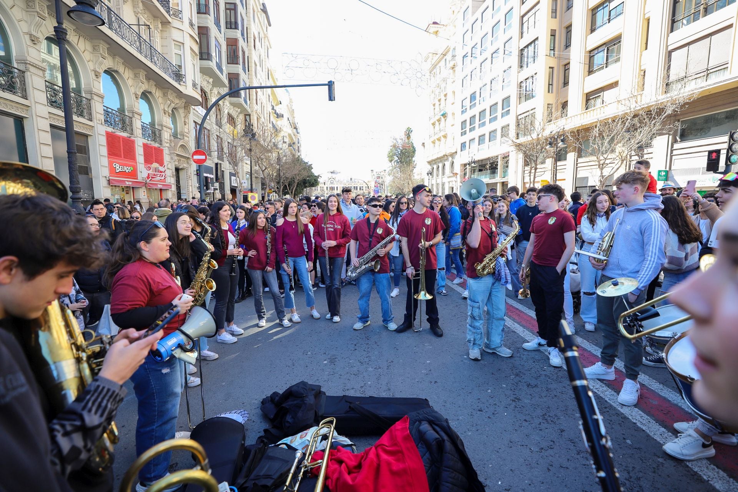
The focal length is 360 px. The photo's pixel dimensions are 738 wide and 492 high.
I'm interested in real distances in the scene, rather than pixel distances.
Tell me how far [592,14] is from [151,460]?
3480cm

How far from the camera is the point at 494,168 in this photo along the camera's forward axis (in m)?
40.8

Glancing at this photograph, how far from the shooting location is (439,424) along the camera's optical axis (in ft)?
8.29

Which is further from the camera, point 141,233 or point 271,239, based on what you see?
point 271,239

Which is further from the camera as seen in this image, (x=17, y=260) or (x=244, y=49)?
(x=244, y=49)

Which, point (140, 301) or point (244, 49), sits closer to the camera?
point (140, 301)

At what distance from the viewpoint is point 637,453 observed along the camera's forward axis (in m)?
2.80

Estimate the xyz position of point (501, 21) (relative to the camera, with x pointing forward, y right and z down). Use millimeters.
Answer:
(38031, 14124, -23993)

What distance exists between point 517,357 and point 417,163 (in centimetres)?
7421

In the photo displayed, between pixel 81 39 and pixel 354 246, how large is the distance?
15414 mm

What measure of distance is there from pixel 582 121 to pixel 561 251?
25633 mm

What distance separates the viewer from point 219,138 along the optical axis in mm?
29125

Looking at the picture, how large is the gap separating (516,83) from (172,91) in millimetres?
29903

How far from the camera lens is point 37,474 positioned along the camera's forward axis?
93cm

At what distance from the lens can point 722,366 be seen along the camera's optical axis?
605 mm

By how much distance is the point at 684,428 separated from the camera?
9.84 feet

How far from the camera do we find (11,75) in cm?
1050

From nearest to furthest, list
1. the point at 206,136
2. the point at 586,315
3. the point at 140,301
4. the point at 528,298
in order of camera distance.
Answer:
1. the point at 140,301
2. the point at 586,315
3. the point at 528,298
4. the point at 206,136

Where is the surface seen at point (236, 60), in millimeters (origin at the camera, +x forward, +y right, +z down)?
(32344, -12047, -16908)

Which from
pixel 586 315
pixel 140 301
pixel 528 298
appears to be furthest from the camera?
pixel 528 298

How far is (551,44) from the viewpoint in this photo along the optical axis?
30.1 m

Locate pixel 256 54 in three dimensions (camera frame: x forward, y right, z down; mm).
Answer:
(40906, -12981, -22092)

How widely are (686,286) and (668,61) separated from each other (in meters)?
27.4
